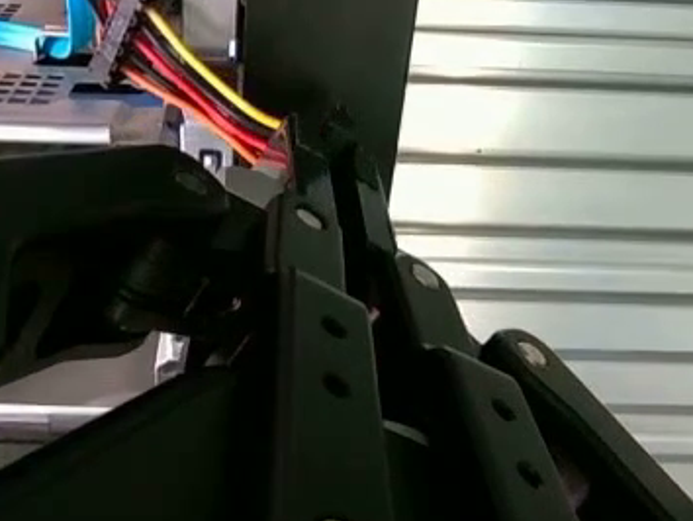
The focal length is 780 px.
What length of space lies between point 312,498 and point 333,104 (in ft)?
0.371

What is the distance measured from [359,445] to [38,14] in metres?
0.251

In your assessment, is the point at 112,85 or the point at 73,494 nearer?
the point at 73,494

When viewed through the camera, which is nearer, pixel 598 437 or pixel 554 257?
pixel 598 437

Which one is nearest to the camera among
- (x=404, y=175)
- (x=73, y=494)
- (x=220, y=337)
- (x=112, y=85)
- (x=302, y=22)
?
(x=73, y=494)

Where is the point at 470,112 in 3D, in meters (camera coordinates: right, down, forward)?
(0.057, -0.069, 0.365)

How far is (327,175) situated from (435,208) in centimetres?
25.5

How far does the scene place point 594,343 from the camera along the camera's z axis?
45.1cm

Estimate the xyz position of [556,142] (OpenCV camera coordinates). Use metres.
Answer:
(0.099, -0.056, 0.378)

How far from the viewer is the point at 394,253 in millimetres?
132

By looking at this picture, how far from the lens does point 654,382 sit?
472 millimetres

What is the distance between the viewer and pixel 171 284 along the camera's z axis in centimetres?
10.9

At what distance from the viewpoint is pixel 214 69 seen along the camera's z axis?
165 mm

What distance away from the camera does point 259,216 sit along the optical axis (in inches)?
4.85

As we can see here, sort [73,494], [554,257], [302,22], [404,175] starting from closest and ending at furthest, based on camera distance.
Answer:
1. [73,494]
2. [302,22]
3. [404,175]
4. [554,257]

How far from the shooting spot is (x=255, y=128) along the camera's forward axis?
0.539 ft

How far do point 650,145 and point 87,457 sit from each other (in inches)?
14.33

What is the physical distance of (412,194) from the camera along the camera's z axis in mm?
386

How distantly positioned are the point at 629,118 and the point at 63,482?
357 millimetres

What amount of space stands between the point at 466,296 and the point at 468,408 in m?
0.333

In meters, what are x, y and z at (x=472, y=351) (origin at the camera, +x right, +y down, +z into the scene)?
(0.018, 0.013, 0.119)

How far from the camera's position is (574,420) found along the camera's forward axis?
0.115 meters
